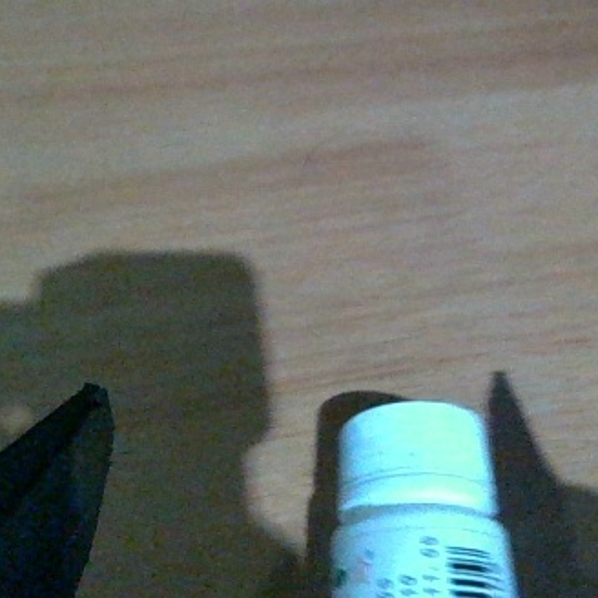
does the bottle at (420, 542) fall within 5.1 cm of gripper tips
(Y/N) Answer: Y
